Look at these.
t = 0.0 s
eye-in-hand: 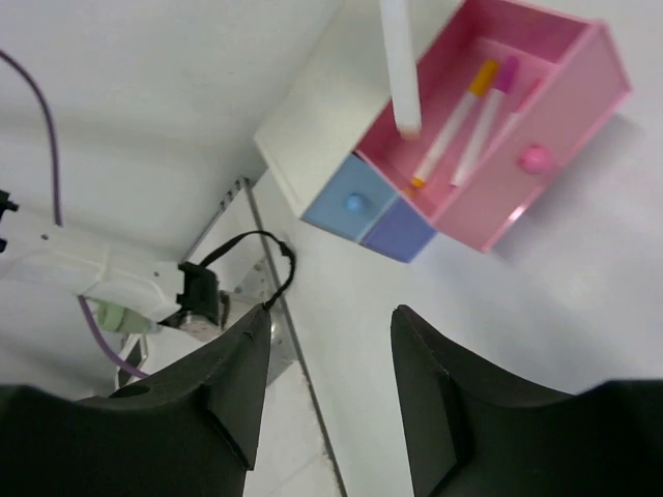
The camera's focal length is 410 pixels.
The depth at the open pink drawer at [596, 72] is 9.6 in.
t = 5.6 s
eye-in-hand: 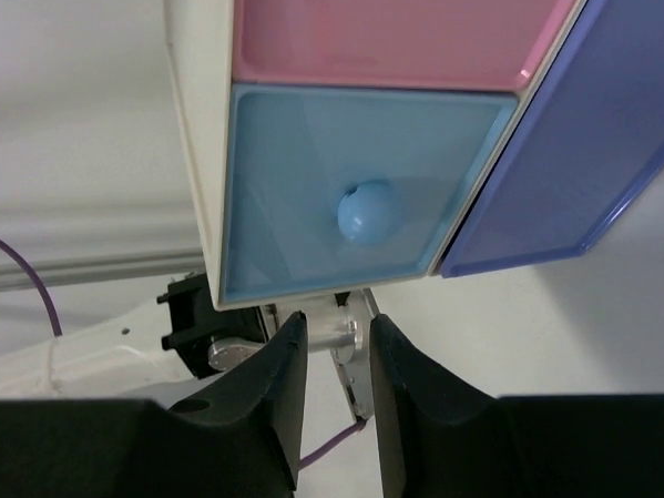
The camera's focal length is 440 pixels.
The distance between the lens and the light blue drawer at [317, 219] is 4.9 in.
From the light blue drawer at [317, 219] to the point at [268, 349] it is 1.6 in.
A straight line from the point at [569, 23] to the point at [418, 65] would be 1.5 in long.
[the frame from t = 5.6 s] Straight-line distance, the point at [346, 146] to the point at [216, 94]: 1.3 in.
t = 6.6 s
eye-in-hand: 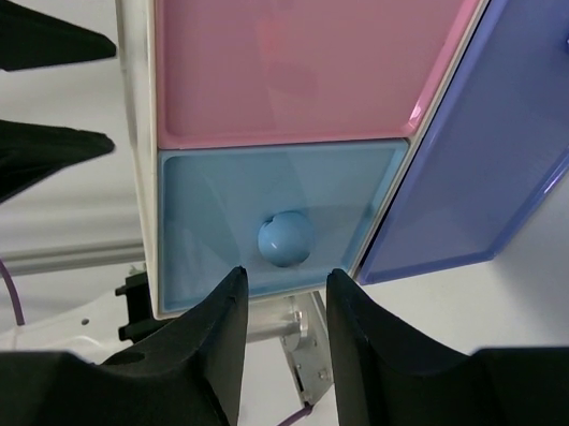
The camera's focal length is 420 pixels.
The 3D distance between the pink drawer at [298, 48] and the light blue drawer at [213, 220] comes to 2.2 in.
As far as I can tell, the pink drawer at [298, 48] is 3.7 in from the camera.
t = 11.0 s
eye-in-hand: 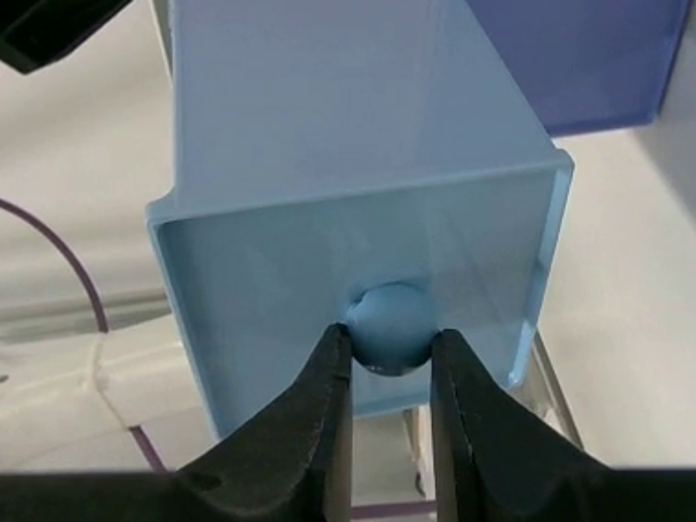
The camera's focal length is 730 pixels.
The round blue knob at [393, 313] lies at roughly 5.4 in from the camera.
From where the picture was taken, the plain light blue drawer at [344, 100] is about 5.6 in away.
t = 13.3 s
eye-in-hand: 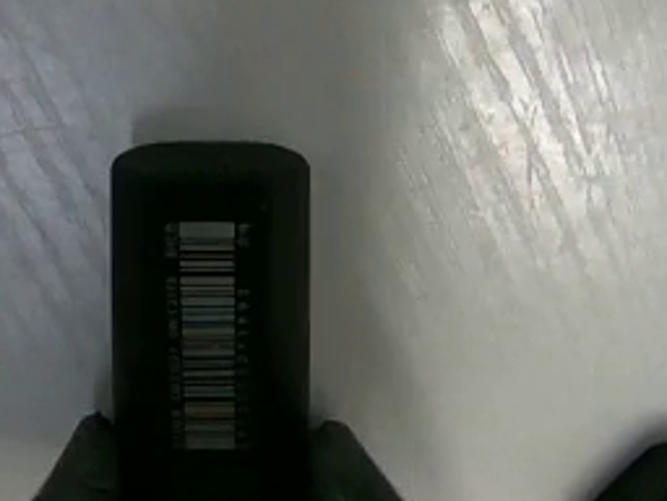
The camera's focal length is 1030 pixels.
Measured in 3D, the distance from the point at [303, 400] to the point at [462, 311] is 1.0 in.
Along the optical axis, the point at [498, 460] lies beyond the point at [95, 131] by 1.0 in.
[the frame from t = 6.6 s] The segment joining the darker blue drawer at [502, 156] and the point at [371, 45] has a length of 2.8 in.
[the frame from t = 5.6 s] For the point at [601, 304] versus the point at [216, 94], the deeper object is the point at [601, 304].
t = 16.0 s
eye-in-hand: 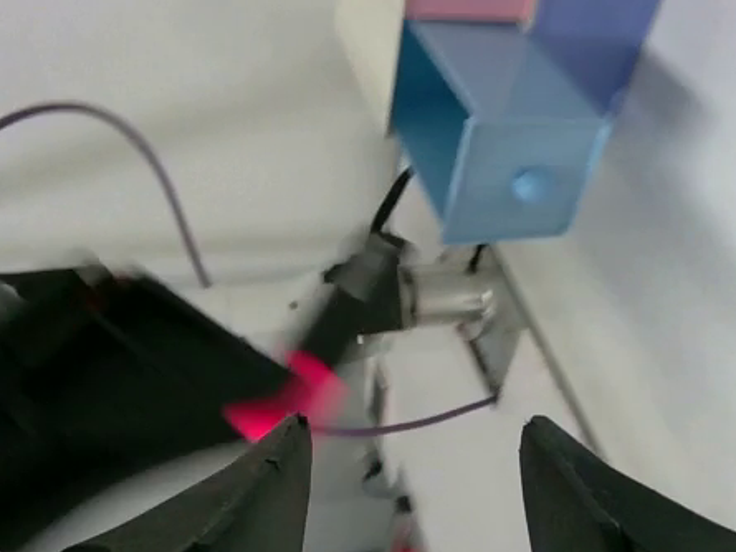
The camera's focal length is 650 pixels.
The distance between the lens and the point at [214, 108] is 34.8 in.
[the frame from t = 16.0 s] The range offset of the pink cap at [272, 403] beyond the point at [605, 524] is 5.9 in.
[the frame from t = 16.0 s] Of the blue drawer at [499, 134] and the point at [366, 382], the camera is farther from the point at [366, 382].
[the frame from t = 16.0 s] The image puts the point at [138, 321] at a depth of 10.0 in.
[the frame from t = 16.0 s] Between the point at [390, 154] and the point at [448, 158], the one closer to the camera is the point at [448, 158].
